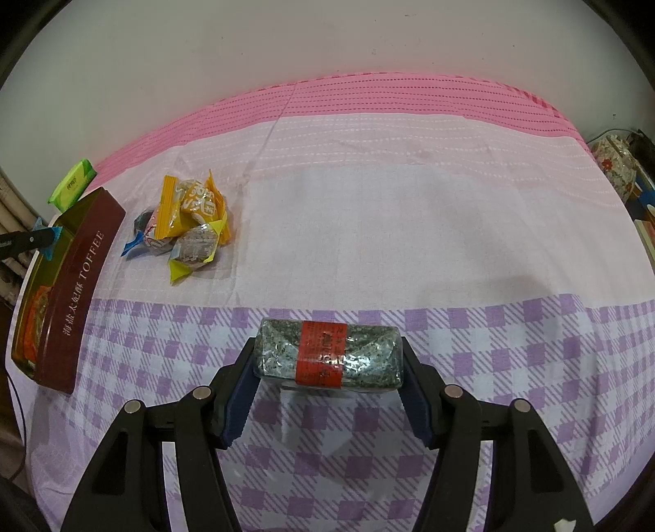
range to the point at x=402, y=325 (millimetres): 129
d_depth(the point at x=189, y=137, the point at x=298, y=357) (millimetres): 200
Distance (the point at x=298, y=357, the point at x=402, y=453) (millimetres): 72
